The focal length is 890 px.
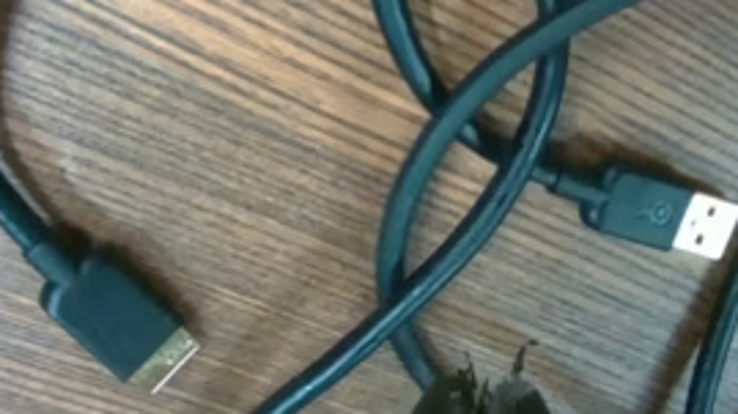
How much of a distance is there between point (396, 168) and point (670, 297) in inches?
2.56

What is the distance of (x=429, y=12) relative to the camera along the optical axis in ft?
0.512

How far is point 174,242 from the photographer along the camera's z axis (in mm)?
171

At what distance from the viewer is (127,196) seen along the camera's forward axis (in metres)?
0.167

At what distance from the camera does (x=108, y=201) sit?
0.167 m

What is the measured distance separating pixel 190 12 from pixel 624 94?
80mm

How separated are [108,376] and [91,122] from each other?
0.167ft

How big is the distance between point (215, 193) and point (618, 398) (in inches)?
3.76

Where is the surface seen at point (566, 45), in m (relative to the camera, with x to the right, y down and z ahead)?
(0.035, -0.029, 0.154)

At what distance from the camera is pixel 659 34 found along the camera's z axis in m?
0.160

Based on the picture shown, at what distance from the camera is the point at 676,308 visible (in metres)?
0.183

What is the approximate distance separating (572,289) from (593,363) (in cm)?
1.9

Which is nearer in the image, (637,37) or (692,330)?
(637,37)

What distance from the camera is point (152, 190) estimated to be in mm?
167

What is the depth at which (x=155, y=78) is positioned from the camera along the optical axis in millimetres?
159

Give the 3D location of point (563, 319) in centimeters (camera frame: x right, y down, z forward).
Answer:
(4.0, 2.3, 18.3)

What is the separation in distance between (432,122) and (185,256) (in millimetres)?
53

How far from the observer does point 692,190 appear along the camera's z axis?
0.544ft

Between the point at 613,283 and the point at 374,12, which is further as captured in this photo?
the point at 613,283

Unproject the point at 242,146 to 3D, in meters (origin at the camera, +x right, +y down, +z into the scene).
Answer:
(-0.022, -0.011, 0.164)
